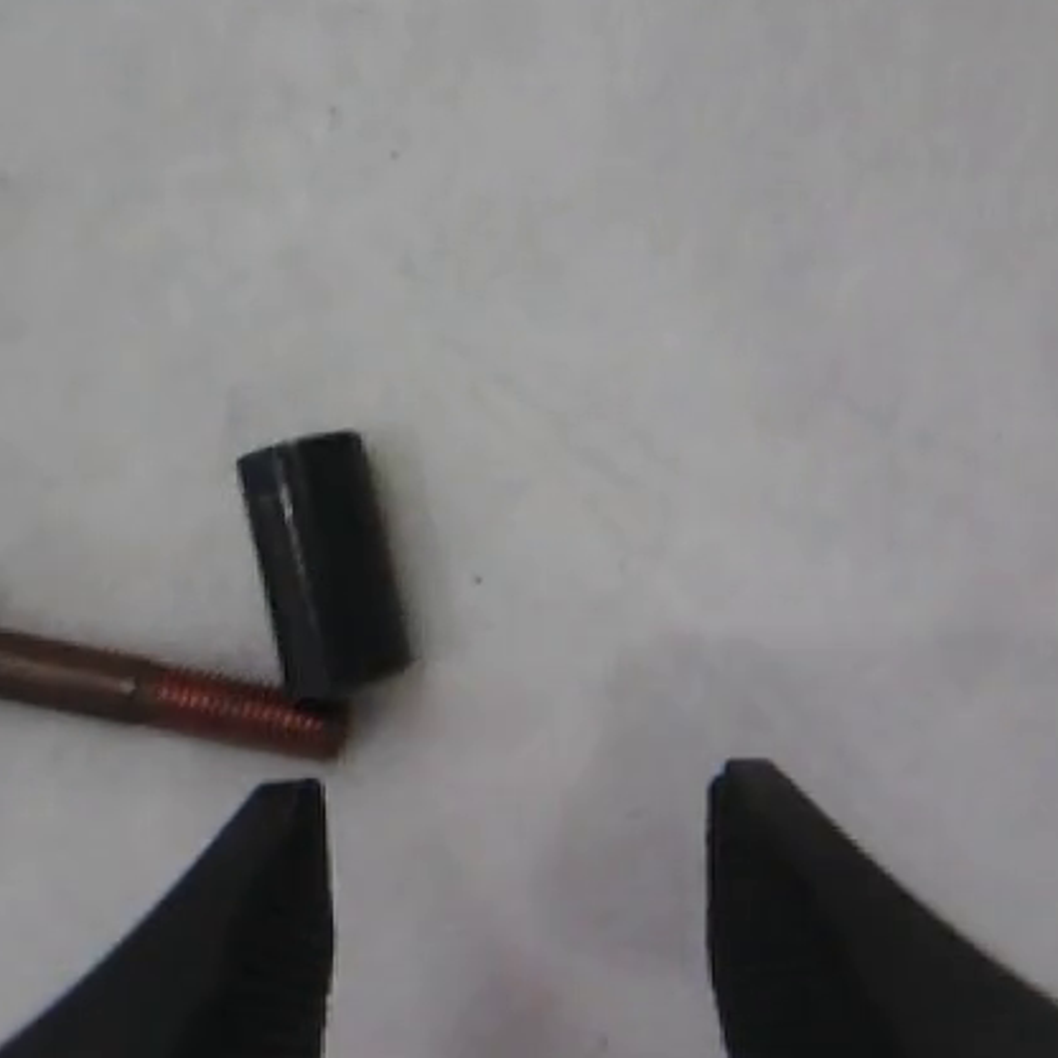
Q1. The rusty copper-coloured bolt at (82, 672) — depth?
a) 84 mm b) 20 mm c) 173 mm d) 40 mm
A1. c

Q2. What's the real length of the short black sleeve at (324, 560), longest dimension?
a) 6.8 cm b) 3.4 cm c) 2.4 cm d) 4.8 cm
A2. b

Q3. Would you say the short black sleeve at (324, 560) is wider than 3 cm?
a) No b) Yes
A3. a

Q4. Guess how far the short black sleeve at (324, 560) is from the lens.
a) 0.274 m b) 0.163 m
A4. b

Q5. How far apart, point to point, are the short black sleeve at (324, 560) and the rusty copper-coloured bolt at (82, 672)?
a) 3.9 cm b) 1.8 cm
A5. a

